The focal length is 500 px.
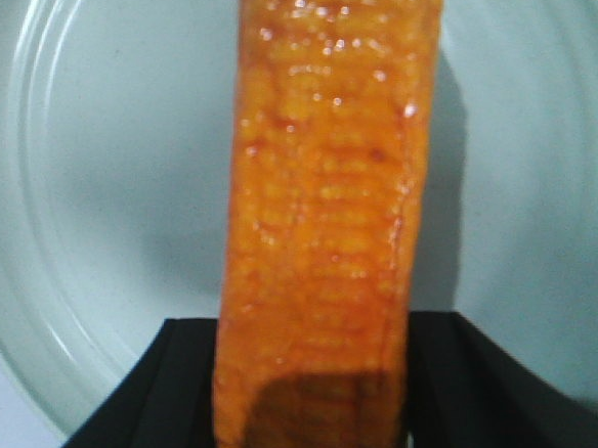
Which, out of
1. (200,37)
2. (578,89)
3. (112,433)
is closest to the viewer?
(112,433)

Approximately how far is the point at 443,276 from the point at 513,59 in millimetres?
57

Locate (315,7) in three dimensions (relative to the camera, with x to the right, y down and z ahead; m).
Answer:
(0.003, -0.035, 0.080)

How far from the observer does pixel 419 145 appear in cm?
8.5

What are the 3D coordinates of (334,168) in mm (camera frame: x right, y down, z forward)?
(6, -9, 84)

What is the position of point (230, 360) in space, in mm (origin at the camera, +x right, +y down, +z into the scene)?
(-12, 24, 90)

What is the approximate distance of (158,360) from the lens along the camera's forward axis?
0.309ft

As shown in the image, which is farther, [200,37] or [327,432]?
[200,37]

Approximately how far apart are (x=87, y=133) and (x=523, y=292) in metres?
0.133

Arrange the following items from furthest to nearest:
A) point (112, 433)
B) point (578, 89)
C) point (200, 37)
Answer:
point (200, 37)
point (578, 89)
point (112, 433)

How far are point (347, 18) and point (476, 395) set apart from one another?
6.5 cm

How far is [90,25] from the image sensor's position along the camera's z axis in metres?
0.148

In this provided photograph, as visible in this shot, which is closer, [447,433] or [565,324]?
[447,433]

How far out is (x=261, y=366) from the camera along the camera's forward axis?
0.291ft

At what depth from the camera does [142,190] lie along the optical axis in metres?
0.155

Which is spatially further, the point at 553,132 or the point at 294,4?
the point at 553,132

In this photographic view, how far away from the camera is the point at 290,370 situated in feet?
0.288

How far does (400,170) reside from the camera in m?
0.085

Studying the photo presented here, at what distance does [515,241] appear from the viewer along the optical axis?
12.8 centimetres

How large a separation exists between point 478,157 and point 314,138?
2.44 inches

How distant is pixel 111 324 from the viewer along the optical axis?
0.531 ft

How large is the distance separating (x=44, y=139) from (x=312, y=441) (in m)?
0.123
